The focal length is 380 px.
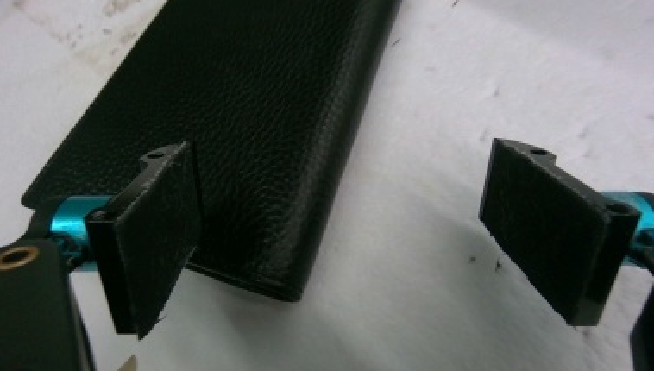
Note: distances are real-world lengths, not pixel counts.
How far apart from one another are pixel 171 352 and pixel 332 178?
6.6 centimetres

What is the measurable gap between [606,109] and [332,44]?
8.8cm

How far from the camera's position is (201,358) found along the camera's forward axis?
100 mm

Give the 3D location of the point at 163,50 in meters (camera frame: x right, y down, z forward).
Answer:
(-0.059, -0.049, 0.132)

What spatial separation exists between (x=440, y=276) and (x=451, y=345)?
17mm

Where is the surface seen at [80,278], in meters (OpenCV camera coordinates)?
(-0.073, 0.028, 0.107)

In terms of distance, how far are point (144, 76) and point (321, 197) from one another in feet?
0.250

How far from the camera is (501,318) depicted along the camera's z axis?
0.309 feet

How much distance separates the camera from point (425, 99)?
0.429 ft

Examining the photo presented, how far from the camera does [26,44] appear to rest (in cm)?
18.7

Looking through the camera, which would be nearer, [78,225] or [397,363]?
[78,225]

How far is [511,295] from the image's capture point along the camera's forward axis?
9.6cm

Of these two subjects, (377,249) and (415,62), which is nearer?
(377,249)

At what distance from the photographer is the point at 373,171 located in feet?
0.393

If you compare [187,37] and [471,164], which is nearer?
[471,164]

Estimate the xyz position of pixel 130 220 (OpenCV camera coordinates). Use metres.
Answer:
(-0.034, 0.006, 0.064)

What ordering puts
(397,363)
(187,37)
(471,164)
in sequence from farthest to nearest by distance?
(187,37) > (471,164) > (397,363)

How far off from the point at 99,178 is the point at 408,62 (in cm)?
11.1

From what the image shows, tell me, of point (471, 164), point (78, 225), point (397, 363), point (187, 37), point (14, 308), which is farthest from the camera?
point (187, 37)

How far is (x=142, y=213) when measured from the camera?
68 mm

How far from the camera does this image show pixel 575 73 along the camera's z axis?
4.99 inches

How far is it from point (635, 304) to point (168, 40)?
16.1 centimetres

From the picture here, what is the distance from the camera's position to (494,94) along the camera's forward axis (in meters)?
0.127
